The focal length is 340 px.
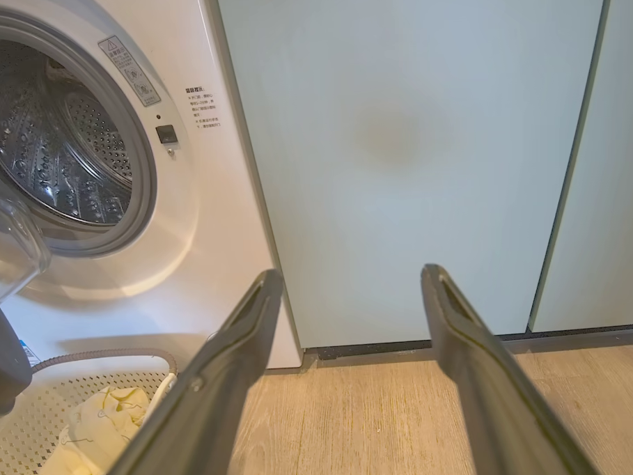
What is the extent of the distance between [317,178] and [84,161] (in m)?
0.365

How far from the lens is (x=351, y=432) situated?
22.55 inches

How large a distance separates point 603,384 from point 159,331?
806mm

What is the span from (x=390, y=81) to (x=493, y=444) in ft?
1.302

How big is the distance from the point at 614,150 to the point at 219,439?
553mm

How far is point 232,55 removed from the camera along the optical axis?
386 millimetres

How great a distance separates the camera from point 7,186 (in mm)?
557

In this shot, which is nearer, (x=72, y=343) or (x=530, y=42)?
(x=530, y=42)

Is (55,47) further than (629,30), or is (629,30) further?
(55,47)

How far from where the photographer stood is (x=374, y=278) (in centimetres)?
54.2

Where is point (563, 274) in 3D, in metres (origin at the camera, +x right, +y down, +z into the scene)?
(0.397, 0.061, 0.513)

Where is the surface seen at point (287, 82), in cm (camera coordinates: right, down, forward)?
(-3.3, -17.8, 39.6)

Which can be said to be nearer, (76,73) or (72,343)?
(76,73)

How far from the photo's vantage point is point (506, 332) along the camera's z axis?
592 mm

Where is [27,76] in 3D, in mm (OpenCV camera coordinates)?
(-402, -224, 496)

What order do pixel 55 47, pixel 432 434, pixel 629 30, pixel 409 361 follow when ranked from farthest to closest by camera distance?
pixel 409 361, pixel 432 434, pixel 55 47, pixel 629 30

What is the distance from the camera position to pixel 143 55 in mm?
395

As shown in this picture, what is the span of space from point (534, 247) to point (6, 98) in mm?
805

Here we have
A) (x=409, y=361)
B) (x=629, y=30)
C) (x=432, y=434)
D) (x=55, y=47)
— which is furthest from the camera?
(x=409, y=361)

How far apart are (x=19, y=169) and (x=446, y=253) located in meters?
0.663

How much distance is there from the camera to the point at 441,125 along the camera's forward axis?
0.408 meters

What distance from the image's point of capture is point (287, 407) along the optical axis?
634 millimetres

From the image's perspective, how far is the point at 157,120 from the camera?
0.449 meters
